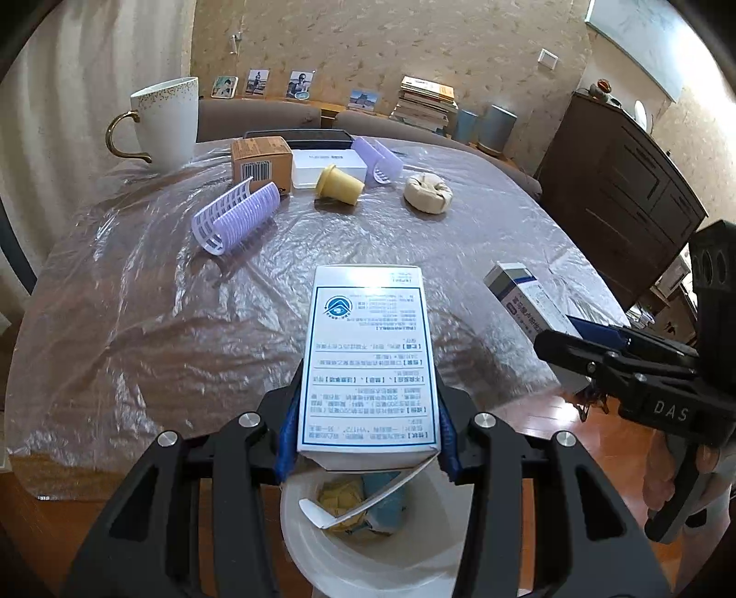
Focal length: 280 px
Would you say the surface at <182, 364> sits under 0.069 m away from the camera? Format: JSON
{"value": false}
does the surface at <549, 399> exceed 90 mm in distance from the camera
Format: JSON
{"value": true}
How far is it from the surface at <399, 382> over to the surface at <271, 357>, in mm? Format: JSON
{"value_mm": 95}
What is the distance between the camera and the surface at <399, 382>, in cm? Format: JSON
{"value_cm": 8.7}
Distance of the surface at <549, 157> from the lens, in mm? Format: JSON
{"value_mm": 1028}
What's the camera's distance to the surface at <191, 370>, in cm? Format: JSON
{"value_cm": 13.7}
